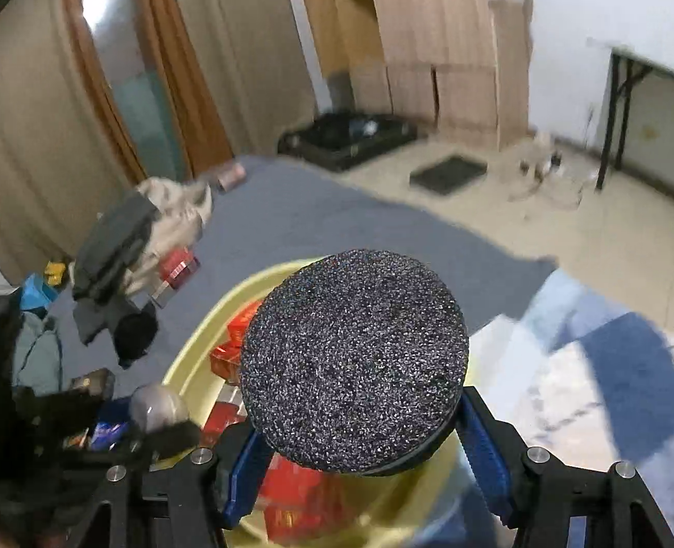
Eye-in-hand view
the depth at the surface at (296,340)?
~4.0 inches.

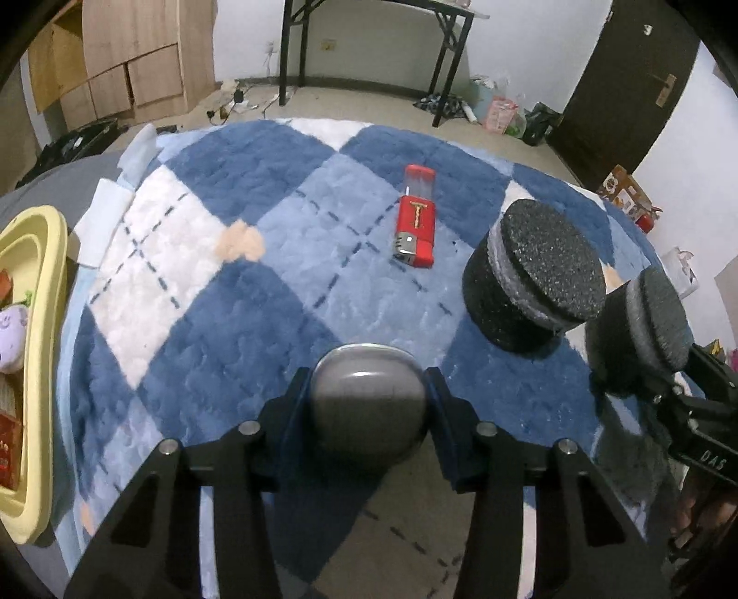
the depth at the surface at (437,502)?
~4.1 inches.

